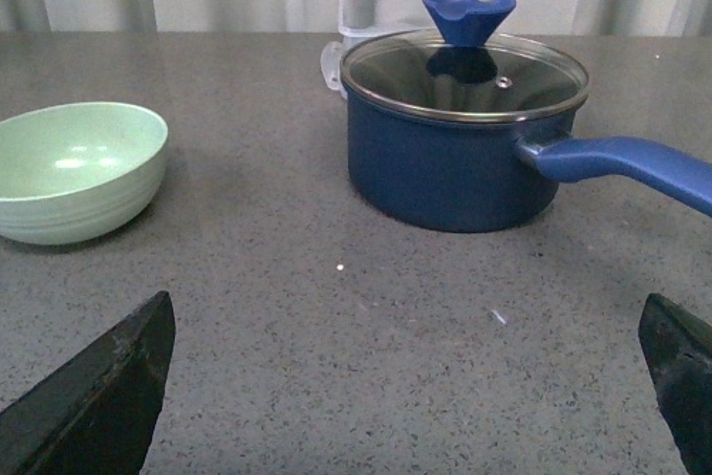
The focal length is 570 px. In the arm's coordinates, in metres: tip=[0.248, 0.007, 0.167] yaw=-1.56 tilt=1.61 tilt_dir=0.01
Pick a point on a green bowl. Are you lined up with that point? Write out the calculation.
Green bowl: at (60, 174)
Spot straight below the gripper: below the image
Gap right in the image ≈ -0.228 m
Gap up in the image ≈ 0.293 m
Image right, in the arm's axes = (cos(yaw), sin(yaw)) = (cos(-1.56), sin(-1.56)) = (0.011, -1.000)
Image up, in the arm's axes = (-sin(yaw), cos(yaw)) = (1.000, 0.011)
Move = gap right * image right + gap up * image up = -0.228 * (0.011, -1.000) + 0.293 * (1.000, 0.011) = (0.290, 0.231) m
Target = tip + move = (0.248, 0.007) + (0.290, 0.231) = (0.538, 0.238) m
Length of the move = sqrt(0.290^2 + 0.231^2) = 0.371 m
Lined up (within 0.02 m)? 0.371 >= 0.02, so no
